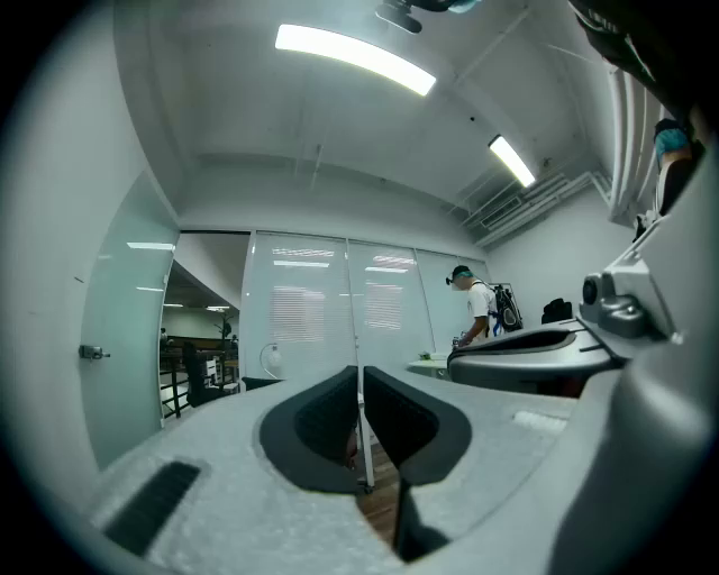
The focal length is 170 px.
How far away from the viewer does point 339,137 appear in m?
1.657

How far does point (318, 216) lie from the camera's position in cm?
198.4

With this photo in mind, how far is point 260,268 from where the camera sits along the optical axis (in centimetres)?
157.9

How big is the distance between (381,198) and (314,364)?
8.115ft

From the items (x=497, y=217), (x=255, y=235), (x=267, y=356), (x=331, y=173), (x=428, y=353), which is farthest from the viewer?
(x=497, y=217)

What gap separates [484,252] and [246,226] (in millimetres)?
4284

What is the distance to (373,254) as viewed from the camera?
6.888 ft

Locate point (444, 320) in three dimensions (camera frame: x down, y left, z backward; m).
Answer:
(0.482, -1.179, -2.194)

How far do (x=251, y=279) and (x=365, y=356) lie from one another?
1.402 metres

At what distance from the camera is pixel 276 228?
5.687ft

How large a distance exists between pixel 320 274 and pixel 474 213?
9.921ft

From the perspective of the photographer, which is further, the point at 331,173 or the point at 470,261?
the point at 470,261

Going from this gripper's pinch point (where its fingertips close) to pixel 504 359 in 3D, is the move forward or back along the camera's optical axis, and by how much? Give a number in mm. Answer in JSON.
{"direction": "back", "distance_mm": 39}

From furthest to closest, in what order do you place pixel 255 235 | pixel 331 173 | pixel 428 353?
pixel 331 173, pixel 428 353, pixel 255 235

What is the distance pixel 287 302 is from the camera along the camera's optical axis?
1579mm

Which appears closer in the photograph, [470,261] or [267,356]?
[267,356]

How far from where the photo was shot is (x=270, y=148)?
5.277 ft

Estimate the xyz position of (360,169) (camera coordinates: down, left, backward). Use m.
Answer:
(-1.665, -0.007, -2.127)

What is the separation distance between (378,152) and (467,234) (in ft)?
8.165

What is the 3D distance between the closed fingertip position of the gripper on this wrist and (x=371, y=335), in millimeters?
1732

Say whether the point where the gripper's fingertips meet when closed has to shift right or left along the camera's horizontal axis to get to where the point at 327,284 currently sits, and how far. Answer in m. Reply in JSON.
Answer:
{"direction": "left", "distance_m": 0.349}

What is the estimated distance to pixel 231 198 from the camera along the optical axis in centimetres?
163.7

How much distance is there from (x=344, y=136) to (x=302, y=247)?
146.1 cm

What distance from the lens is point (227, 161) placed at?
165.4 centimetres

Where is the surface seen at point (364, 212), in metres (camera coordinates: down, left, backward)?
(-1.028, -0.069, -2.260)

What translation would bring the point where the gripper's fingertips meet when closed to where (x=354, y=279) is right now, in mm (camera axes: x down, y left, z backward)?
(-133, 66, -1794)

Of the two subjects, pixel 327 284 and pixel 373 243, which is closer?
pixel 327 284
